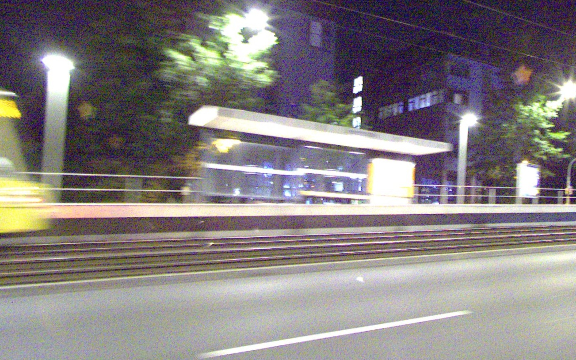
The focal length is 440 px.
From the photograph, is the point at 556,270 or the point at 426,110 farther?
the point at 426,110

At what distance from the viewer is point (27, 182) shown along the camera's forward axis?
10.1m

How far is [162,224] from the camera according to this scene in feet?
46.5

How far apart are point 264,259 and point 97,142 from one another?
2519 cm

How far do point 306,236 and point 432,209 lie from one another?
26.2ft

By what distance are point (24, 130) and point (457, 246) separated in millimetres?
11306

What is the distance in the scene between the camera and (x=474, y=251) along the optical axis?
9.61 metres

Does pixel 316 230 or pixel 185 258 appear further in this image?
pixel 316 230

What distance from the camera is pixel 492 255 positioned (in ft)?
30.0

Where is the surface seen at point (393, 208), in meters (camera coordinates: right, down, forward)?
(4.21, 1.10, 17.04)

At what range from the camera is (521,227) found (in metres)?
17.1

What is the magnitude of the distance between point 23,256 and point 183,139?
16312 millimetres

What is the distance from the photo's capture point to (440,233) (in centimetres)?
1496

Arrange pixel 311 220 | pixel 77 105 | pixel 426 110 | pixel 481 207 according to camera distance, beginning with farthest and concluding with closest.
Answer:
pixel 426 110
pixel 77 105
pixel 481 207
pixel 311 220

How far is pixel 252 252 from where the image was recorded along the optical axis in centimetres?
995

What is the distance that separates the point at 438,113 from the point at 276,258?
169 feet

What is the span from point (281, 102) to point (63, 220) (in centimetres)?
3350

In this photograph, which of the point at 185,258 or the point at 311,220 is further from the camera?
the point at 311,220

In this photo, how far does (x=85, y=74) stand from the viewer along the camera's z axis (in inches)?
1260

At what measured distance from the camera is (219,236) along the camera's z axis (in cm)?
1350

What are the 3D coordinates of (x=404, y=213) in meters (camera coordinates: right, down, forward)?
(4.99, 1.39, 18.22)

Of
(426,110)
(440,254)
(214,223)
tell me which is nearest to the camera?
(440,254)

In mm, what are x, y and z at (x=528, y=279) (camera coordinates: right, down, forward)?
(3944, 1567, 6760)
